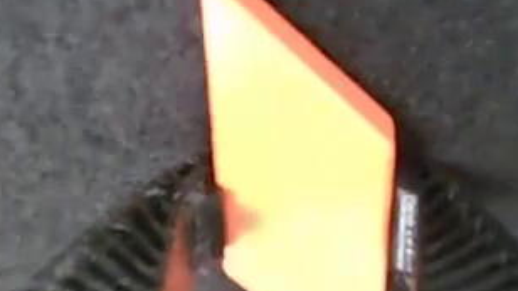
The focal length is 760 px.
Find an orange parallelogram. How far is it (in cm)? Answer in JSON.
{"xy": [301, 142], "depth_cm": 10.9}
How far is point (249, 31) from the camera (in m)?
0.101
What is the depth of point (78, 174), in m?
0.118
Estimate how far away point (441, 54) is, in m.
0.104
